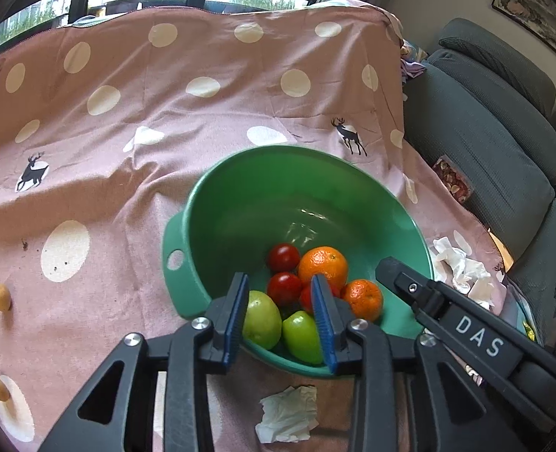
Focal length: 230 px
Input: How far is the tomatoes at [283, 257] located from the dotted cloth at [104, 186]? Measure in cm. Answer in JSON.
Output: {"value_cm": 20.1}
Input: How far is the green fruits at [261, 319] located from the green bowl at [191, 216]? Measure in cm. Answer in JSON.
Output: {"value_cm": 8.5}
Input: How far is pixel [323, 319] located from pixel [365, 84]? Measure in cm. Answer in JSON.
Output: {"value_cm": 55.2}
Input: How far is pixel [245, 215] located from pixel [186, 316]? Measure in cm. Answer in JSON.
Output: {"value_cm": 13.6}
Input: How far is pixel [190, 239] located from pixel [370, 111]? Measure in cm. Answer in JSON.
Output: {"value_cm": 51.8}
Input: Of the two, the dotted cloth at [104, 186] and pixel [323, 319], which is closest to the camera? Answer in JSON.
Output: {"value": "pixel [323, 319]"}
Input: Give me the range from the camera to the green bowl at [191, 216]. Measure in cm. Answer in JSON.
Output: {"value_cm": 14.1}
